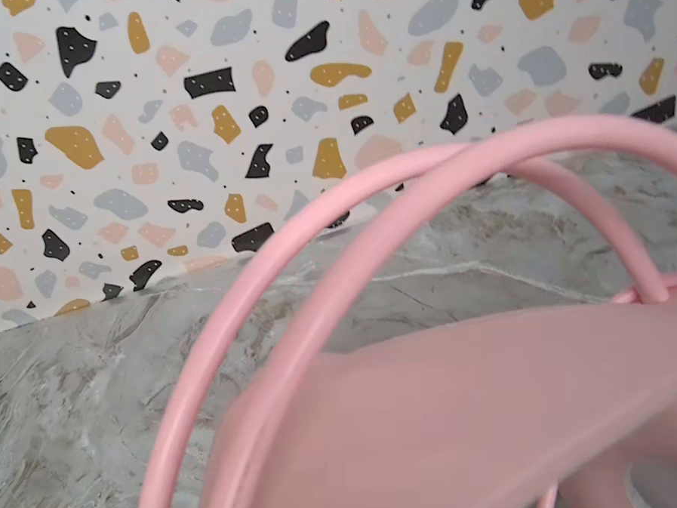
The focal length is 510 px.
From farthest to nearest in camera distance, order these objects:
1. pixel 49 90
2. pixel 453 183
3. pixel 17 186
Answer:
1. pixel 17 186
2. pixel 49 90
3. pixel 453 183

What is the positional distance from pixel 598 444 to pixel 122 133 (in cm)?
54.9

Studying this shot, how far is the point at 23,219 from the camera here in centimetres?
53.8

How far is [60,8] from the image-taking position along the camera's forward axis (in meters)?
0.46

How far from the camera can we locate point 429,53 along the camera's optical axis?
2.002ft

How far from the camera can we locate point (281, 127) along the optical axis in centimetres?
59.5

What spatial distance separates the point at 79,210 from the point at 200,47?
222 millimetres

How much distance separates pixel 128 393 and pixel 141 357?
4.6 cm

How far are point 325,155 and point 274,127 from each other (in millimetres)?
73

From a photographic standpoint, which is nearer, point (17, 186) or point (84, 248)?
point (17, 186)

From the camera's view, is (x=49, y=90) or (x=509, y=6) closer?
(x=49, y=90)

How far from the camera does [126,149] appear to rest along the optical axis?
1.784 feet

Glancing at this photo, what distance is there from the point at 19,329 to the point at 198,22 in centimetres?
41.9

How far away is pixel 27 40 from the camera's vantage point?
457mm

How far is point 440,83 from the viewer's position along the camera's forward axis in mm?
633

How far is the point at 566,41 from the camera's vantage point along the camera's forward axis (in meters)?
0.66

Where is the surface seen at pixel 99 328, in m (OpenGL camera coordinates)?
(-0.289, -0.084, -0.563)

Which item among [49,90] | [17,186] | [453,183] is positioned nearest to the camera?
[453,183]

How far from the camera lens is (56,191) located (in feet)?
1.76

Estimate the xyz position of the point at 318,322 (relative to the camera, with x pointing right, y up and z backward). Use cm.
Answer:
(-0.4, -1.0, -7.6)

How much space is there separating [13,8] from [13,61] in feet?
0.15

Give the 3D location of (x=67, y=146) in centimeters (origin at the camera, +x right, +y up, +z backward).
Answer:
(-29.7, 11.1, -51.9)

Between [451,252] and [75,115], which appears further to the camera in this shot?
[451,252]
